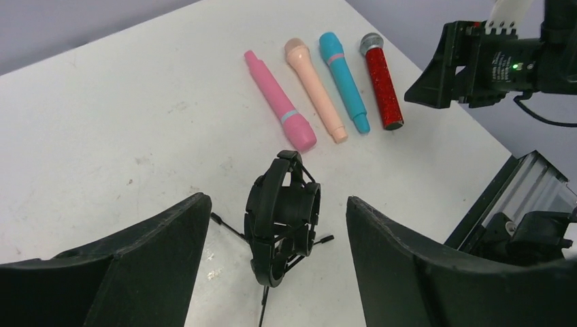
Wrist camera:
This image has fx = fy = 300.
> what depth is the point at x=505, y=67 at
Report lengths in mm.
319
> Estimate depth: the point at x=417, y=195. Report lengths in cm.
55.8
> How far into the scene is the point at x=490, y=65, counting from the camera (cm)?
33.0
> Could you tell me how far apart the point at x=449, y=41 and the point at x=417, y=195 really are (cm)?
30.0
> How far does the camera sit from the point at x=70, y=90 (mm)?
496
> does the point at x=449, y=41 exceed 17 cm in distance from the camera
yes
